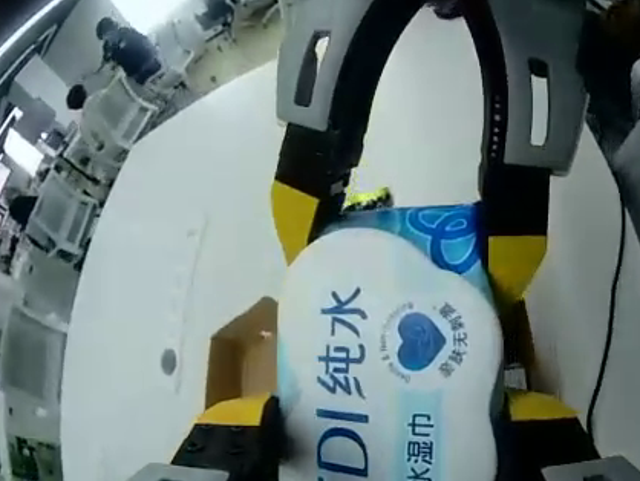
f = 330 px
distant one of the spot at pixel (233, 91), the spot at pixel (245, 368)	The spot at pixel (233, 91).
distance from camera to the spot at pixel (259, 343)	31.6 cm.
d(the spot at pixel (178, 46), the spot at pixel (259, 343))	366.1 cm.
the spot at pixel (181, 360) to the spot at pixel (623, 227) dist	56.1 cm.
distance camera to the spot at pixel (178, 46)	282.2 cm.
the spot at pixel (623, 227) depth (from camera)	21.2 cm.
